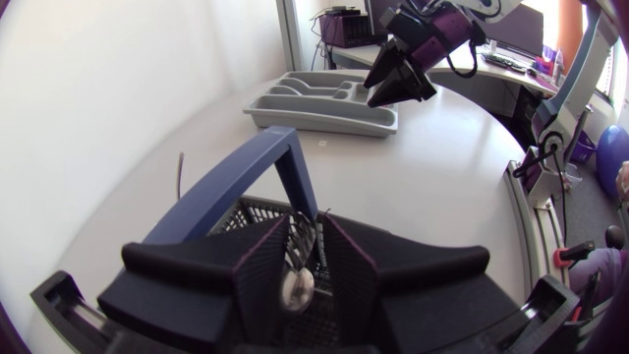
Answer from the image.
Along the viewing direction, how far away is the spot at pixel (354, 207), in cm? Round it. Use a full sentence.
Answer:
The spot at pixel (354, 207) appears at a camera distance of 33 centimeters.
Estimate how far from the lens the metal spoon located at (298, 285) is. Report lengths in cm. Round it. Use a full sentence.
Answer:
The camera sees the metal spoon located at (298, 285) at a depth of 14 centimeters.
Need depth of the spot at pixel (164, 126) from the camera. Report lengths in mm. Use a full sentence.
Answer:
Seen from the camera, the spot at pixel (164, 126) lies at a depth of 603 millimeters.
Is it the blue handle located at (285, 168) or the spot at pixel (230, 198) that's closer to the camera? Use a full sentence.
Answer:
Of the two, the blue handle located at (285, 168) and the spot at pixel (230, 198), the one nearest the camera is the spot at pixel (230, 198).
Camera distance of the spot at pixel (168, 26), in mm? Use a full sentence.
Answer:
The distance from the camera to the spot at pixel (168, 26) is 516 millimeters.
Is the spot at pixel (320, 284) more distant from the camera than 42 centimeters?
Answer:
No
